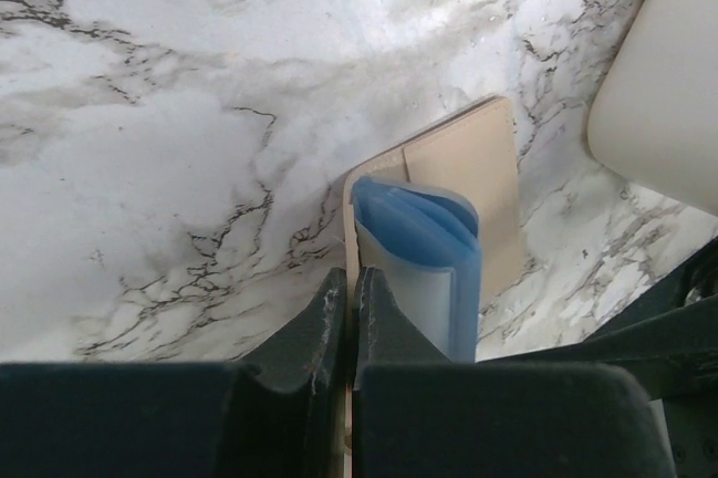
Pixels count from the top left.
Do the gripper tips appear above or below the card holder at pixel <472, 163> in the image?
Below

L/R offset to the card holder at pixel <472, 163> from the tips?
Right: 4.9 cm

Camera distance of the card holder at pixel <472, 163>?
About 21.4 cm

